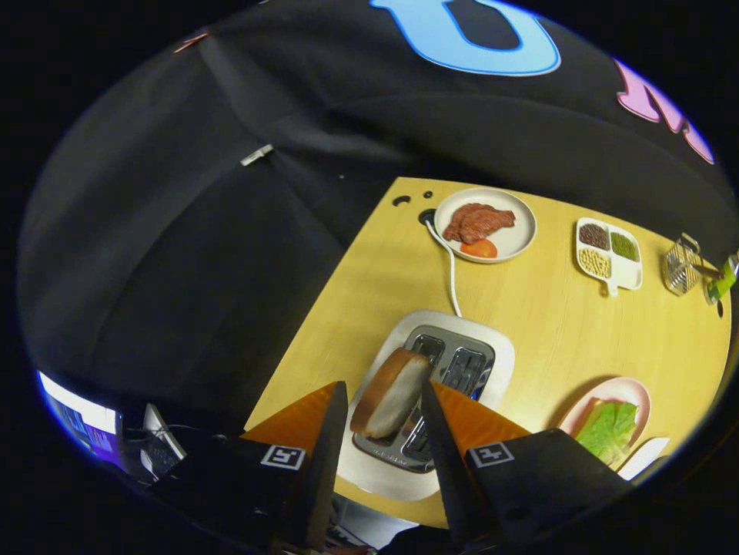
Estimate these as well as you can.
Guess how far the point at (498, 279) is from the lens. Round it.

Roughly 16 in from the viewpoint.

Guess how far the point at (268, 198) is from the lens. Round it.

Roughly 28 in from the viewpoint.

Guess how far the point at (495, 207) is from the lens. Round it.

Roughly 19 in from the viewpoint.

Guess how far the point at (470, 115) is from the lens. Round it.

Roughly 15 in from the viewpoint.

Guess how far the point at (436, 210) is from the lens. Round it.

Roughly 19 in from the viewpoint.

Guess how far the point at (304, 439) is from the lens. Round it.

Roughly 3 in from the viewpoint.

